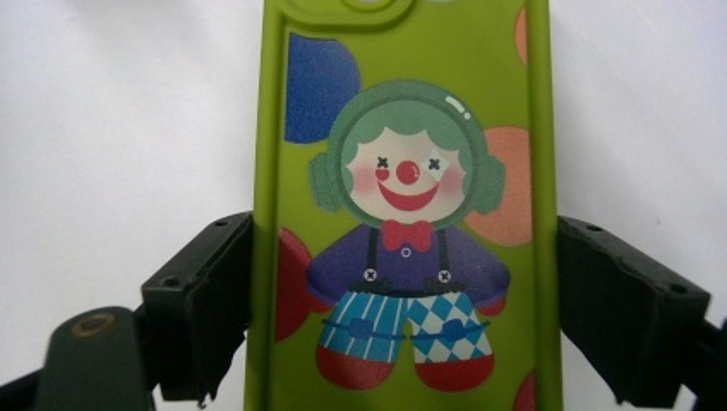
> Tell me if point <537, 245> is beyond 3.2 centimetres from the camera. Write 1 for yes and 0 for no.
1
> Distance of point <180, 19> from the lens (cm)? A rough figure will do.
Roughly 14 centimetres
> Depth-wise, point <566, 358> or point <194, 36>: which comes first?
Point <566, 358>
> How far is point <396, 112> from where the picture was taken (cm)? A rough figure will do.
Roughly 8 centimetres
